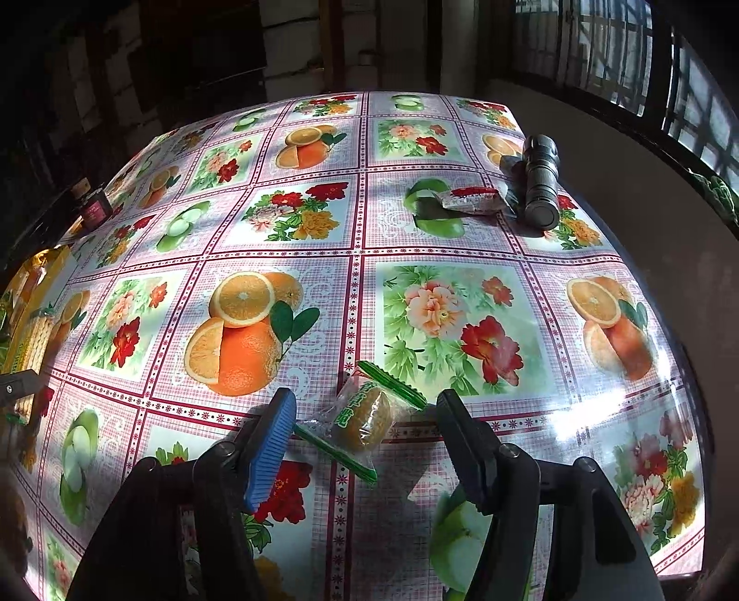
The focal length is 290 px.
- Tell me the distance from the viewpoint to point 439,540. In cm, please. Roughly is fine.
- 9 cm.
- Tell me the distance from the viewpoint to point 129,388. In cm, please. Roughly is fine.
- 14 cm.
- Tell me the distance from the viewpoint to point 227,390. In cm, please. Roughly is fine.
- 14 cm.
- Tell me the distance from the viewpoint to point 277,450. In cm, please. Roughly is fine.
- 9 cm.
